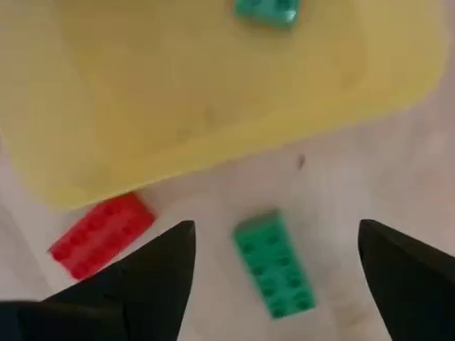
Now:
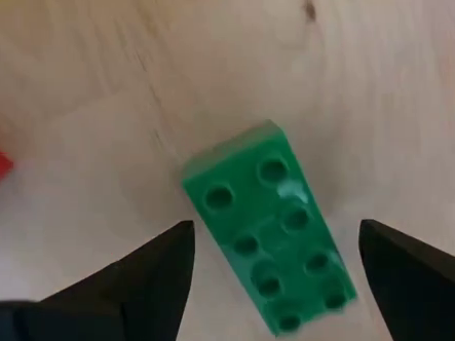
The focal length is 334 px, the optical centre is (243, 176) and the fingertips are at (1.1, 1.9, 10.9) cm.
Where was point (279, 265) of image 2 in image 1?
[274, 282]
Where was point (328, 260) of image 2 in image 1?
[301, 283]
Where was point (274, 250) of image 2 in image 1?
[271, 275]
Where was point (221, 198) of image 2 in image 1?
[249, 248]
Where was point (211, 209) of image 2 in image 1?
[244, 249]
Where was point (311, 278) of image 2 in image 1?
[290, 292]
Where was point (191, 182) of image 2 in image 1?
[237, 237]
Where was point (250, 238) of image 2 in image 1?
[259, 268]
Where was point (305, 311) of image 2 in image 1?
[287, 309]
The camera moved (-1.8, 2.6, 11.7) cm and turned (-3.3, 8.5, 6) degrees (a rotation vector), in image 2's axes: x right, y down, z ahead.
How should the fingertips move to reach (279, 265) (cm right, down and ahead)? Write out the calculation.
Same point in image 1: (274, 282)
Lens distortion: small
Corrected for the turn = (274, 282) rotated by (3.3, -8.5, -6) degrees = (234, 260)
Shift in x = 234 - 279 = -45 px
Pixels from centre = 234 - 243 = -9 px
Depth = (focal length × move right - pixels from centre × move ahead) / shift = (334 × (-1.8) - (-9) × 11.7) / (-45) = (-601.2 - (-105.3)) / (-45) = -495.9 / (-45) = 11.0 cm
Right of the camera = (x - centre x) × depth / focal length = (279 - 243) × 11.0 / 334 = 1.2 cm
Down from the camera = (y - centre y) × depth / focal length = (265 - 176) × 11.0 / 334 = 2.9 cm
Offset = (right, down, depth) - fingertips = (1.2, 2.9, 11.0) - (1.1, 1.9, 10.9) = (0.1, 1.0, 0.1) cm
Is that point where the fingertips would close? maybe
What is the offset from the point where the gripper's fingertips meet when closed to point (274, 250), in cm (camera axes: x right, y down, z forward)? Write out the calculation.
Same point in image 1: (271, 275)
Lens distortion: small
Corrected for the turn = (271, 275) rotated by (3.3, -8.5, -6) degrees = (230, 253)
Shift in x = 230 - 274 = -44 px
Pixels from centre = 230 - 243 = -13 px
Depth = (focal length × move right - pixels from centre × move ahead) / shift = (334 × (-1.8) - (-13) × 11.7) / (-44) = (-601.2 - (-152.1)) / (-44) = -449.1 / (-44) = 10.2 cm
Right of the camera = (x - centre x) × depth / focal length = (274 - 243) × 10.2 / 334 = 0.9 cm
Down from the camera = (y - centre y) × depth / focal length = (250 - 176) × 10.2 / 334 = 2.3 cm
Offset = (right, down, depth) - fingertips = (0.9, 2.3, 10.2) - (1.1, 1.9, 10.9) = (-0.2, 0.4, -0.7) cm
Is that point where the fingertips would close? yes
